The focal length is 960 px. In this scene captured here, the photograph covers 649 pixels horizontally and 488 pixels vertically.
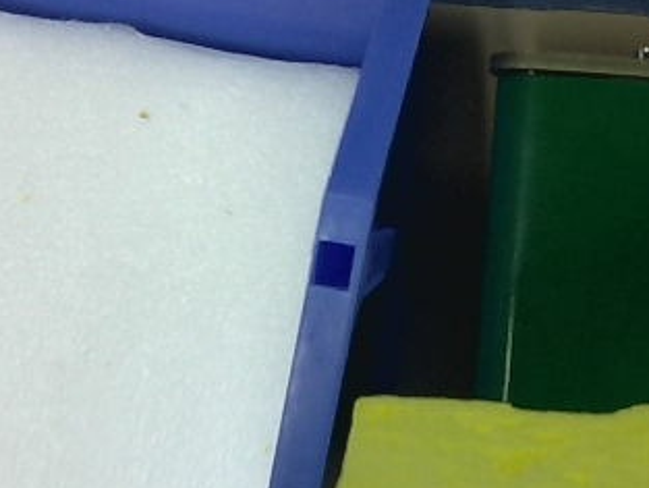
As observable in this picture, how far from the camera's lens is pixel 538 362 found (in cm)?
27.8

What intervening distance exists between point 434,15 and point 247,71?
0.073 m

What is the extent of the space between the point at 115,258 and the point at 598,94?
0.169 meters

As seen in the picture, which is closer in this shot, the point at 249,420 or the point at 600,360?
the point at 600,360

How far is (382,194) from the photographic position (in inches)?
9.16

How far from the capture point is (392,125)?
0.235 meters

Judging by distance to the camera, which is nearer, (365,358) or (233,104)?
(233,104)

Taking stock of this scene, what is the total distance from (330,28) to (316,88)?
0.87 inches

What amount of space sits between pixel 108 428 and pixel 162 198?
0.080 meters

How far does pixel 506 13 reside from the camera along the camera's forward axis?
0.343 meters

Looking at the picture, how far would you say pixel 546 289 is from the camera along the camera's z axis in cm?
27.7

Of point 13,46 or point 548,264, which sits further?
point 13,46

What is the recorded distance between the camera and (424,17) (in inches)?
10.46

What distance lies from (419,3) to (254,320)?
0.122 meters

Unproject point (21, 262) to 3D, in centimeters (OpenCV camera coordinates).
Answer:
(-10.0, 0.6, 33.9)

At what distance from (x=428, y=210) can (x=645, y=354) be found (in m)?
0.105

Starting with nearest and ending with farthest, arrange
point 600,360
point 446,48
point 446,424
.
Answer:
1. point 446,424
2. point 600,360
3. point 446,48

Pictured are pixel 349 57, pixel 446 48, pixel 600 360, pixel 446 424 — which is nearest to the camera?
pixel 446 424

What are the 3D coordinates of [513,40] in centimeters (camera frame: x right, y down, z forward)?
(6.8, -7.4, 34.3)

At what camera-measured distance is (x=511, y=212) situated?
28.0 centimetres

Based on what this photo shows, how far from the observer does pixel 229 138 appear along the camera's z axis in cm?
32.8

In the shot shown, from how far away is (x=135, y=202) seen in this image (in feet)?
1.093

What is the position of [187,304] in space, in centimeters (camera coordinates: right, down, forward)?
(-4.5, 2.0, 33.2)
